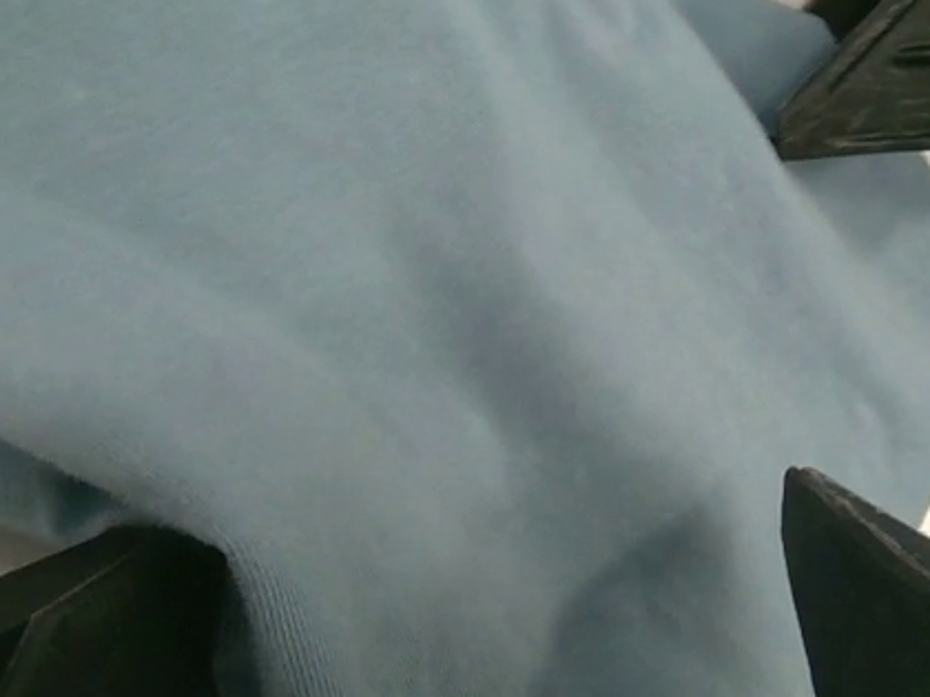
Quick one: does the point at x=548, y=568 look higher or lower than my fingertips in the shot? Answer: lower
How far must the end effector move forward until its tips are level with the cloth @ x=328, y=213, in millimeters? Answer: 38
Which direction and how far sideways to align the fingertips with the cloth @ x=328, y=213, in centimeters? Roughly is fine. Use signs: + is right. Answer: -4
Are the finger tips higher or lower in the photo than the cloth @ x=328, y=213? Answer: lower
